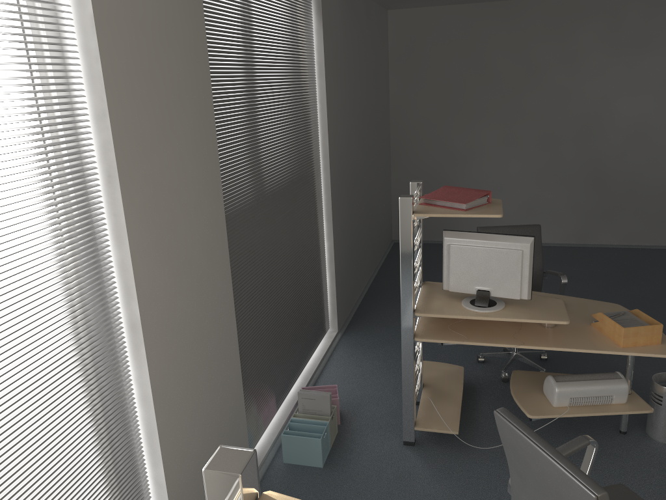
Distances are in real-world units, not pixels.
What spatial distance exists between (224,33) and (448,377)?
2684 mm

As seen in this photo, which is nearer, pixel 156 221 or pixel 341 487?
pixel 156 221

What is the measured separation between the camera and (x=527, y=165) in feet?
23.9

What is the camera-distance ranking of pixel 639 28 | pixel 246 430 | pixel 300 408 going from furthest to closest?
pixel 639 28 → pixel 300 408 → pixel 246 430

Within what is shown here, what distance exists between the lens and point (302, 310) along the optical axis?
434 centimetres

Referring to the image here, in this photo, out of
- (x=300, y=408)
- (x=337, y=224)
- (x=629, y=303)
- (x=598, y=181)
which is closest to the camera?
(x=300, y=408)

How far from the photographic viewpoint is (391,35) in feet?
23.8

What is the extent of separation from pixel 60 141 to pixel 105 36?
1.30 feet

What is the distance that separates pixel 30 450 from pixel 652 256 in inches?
274

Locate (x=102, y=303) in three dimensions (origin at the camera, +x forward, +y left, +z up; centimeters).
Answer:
(206, 82, -19)

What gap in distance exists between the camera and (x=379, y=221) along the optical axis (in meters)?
6.99

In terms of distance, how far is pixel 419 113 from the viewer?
7425mm

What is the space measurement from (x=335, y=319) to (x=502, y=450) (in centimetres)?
199

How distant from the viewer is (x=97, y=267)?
2.02 m

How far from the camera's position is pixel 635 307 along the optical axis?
5.44 m

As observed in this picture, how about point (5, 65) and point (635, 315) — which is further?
point (635, 315)

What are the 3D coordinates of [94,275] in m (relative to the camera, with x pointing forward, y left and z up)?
(2.00, 0.83, -0.09)

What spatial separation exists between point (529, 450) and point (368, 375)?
2600mm

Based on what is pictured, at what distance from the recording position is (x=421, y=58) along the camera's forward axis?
7226mm

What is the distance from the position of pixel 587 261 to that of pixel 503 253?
4099 mm

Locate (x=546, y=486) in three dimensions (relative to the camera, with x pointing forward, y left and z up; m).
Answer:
(1.89, -0.70, -0.77)

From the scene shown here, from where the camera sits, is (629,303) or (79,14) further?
(629,303)

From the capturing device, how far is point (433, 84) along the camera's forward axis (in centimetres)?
728
